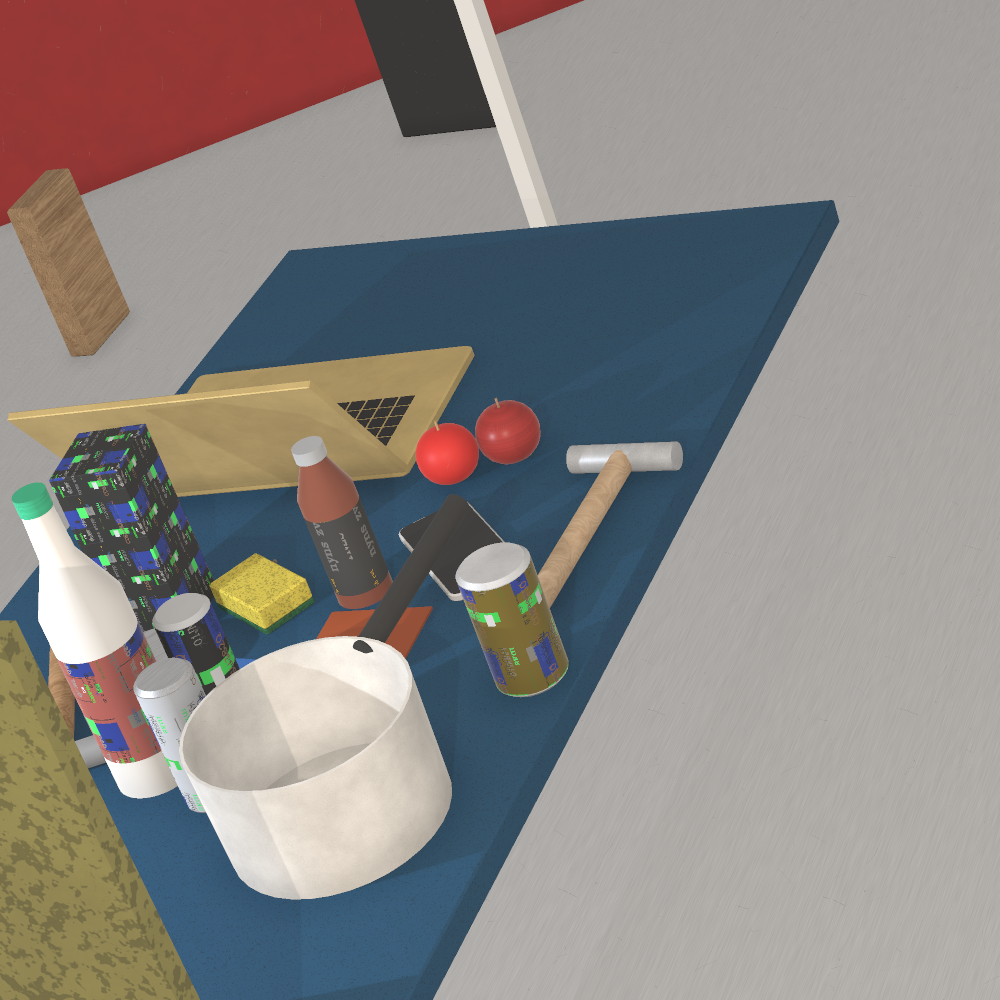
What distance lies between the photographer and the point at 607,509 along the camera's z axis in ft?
8.408

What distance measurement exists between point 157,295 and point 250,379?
8.127ft

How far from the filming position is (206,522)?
2791 mm

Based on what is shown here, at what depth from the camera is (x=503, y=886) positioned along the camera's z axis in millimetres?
3577

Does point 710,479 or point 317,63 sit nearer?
point 710,479

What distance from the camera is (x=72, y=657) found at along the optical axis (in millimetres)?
2339

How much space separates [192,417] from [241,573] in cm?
16.0

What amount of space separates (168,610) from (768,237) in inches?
34.17

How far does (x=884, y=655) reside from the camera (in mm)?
3741

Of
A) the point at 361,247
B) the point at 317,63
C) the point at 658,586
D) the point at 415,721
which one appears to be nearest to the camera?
the point at 415,721

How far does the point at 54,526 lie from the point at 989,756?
158.2 cm

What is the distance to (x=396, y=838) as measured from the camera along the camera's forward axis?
87.19 inches

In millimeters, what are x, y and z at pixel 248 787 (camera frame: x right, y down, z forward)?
(-213, 244, 2349)

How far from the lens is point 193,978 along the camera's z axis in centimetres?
218.6

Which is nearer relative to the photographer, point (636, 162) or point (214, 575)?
point (214, 575)

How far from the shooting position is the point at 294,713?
7.735 feet

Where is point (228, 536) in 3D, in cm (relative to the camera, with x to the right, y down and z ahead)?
(-27.0, 3.6, 275.4)

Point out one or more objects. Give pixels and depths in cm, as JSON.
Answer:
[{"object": "can", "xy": [512, 619], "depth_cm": 232.1}, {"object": "bottle", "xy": [339, 527], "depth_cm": 252.2}]
